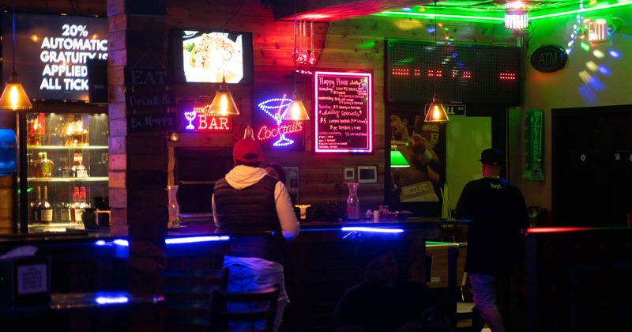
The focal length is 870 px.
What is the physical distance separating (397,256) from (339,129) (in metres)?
2.68

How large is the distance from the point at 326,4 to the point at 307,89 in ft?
4.58

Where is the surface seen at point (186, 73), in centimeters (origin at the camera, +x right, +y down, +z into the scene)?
(-135, -96, 912)

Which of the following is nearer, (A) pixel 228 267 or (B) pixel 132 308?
(B) pixel 132 308

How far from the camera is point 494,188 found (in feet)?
22.2

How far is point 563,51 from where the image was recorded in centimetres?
1051

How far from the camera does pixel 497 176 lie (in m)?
6.89

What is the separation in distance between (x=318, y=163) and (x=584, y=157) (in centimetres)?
322

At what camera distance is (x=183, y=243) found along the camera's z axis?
265 inches

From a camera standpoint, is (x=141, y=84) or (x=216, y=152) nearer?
(x=141, y=84)

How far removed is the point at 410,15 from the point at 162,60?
5465mm

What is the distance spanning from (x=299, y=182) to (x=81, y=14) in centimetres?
299

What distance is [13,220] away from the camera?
8.53 metres

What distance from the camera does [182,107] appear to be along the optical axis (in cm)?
923

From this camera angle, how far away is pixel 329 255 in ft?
24.9

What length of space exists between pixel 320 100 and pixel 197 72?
1.57 m

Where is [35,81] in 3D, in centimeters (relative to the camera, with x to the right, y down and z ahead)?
(-277, -84, 862)

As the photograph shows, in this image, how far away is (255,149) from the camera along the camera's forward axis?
6.09 meters

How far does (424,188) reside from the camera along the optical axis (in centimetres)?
1072

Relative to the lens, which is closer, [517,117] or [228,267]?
[228,267]

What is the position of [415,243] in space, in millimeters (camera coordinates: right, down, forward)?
(897, 698, 7820)

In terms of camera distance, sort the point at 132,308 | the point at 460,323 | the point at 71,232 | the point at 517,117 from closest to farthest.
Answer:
the point at 132,308, the point at 71,232, the point at 460,323, the point at 517,117

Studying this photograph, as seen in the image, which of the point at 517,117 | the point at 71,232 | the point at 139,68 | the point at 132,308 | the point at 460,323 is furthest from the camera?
the point at 517,117
